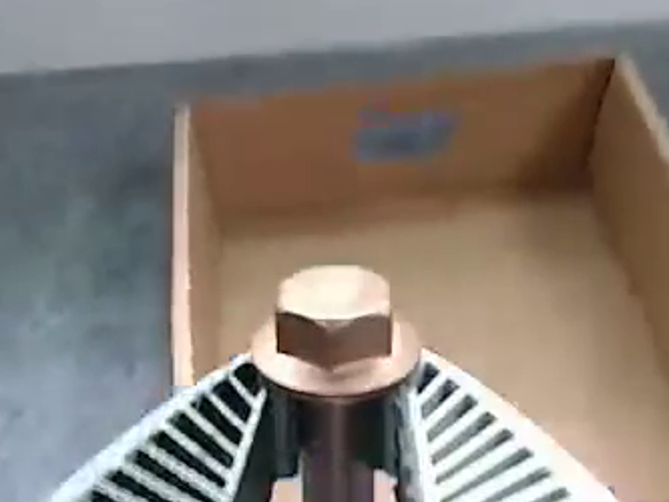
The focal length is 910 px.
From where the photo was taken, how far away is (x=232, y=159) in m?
0.384

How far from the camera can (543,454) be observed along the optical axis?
3.70 inches

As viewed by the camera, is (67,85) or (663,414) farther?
(67,85)

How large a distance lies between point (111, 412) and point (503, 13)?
293mm

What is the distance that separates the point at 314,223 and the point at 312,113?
0.048 m

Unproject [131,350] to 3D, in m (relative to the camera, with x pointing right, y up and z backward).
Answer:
(-0.078, -0.038, -0.353)

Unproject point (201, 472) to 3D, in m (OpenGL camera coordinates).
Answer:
(-0.014, -0.024, -0.100)

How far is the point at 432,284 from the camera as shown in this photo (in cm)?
37.0

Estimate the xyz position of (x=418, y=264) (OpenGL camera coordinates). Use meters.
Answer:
(0.035, -0.005, -0.377)

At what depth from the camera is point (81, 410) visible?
1.101 feet

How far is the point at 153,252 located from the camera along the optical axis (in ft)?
1.263

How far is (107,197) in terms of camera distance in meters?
0.406

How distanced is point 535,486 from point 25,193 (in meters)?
0.357

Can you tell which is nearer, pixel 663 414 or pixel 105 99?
pixel 663 414

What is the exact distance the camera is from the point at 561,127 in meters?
0.392

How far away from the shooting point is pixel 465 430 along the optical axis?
9.9 centimetres

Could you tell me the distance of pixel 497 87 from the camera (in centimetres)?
37.4

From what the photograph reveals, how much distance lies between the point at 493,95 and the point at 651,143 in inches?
2.71

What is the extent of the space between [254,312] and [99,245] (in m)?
0.078

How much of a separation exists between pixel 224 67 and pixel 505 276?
0.191m
